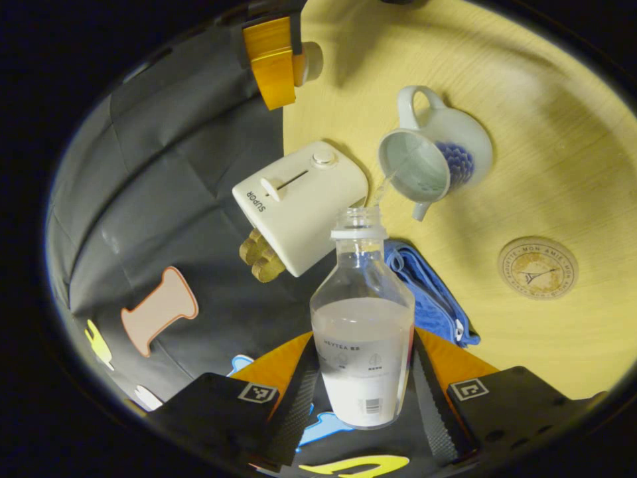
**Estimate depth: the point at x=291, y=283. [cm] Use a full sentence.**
In camera coordinates, the point at x=291, y=283 has a depth of 44.2 centimetres.

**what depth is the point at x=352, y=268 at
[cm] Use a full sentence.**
The camera depth at the point at x=352, y=268 is 10.7 centimetres.

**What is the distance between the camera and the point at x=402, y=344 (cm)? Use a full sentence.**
Along the camera's viewing axis, the point at x=402, y=344 is 8.9 centimetres out.

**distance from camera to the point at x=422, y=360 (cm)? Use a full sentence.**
The range from the camera to the point at x=422, y=360 is 8.0 centimetres.

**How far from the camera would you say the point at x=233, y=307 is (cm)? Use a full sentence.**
From the viewpoint of this photo, the point at x=233, y=307 is 41.6 centimetres away.

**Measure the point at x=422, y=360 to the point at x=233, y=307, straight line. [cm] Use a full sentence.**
The distance separating the point at x=422, y=360 and the point at x=233, y=307 is roughly 42.5 centimetres.

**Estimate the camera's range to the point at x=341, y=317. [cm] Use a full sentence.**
The depth of the point at x=341, y=317 is 9.4 centimetres.

